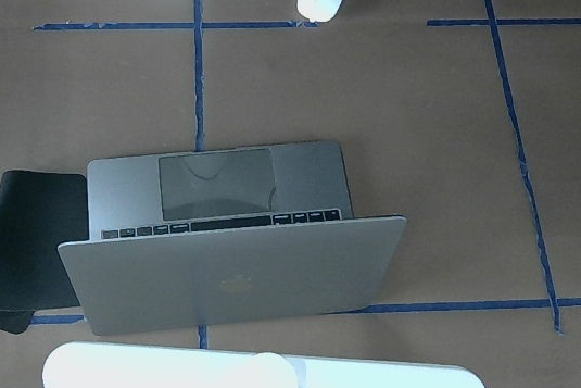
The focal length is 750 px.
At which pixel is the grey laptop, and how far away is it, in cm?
(177, 242), 65.1 cm
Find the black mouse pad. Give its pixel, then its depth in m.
(22, 272), 0.838 m
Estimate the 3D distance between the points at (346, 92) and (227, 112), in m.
0.157
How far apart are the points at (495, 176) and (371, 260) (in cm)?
29.4
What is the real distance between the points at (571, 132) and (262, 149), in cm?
40.1
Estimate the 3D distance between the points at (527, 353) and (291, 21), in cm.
51.7
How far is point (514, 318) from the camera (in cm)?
84.7
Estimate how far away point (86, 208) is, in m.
0.882
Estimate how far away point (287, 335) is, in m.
0.833
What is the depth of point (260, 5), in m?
1.016
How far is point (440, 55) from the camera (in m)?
0.999
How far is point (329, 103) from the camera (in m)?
0.959
